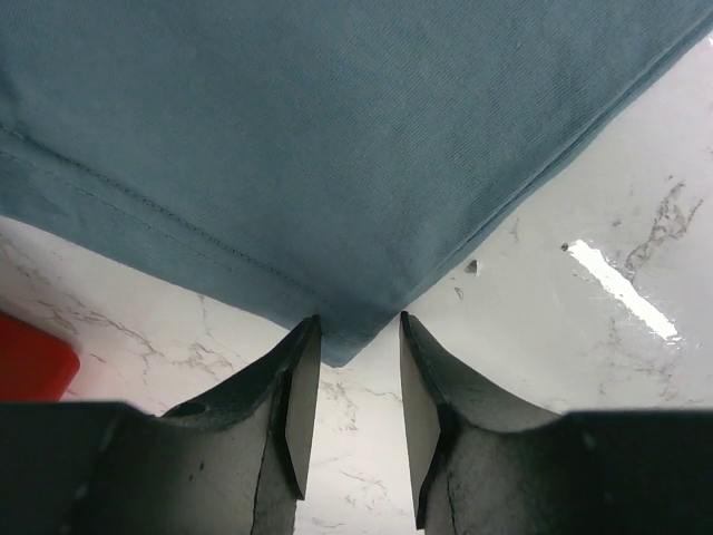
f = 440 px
In this wrist-cam shot, is the blue-grey cloth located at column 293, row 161 right of the fingers? Write 1 for yes and 0 for no.

0

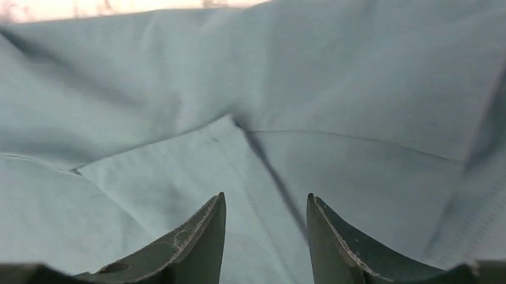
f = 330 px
In this wrist-cam shot, is the cloth located at column 385, row 100 right of the fingers? Write 1 for yes and 0 for no.

1

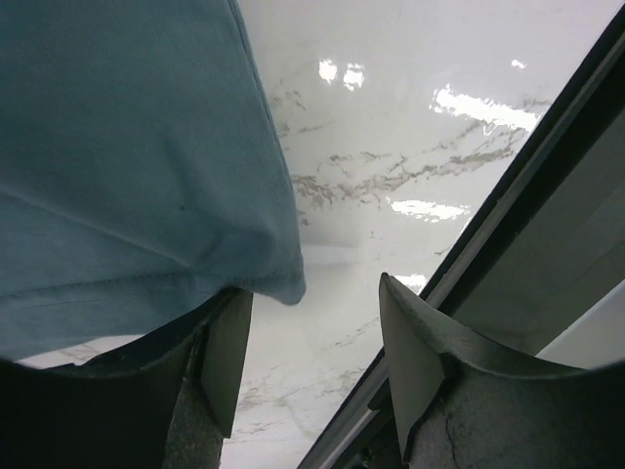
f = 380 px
In this wrist-cam shot, is the blue-grey cloth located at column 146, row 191 right of the fingers? Write 1 for yes and 0 for no.

0

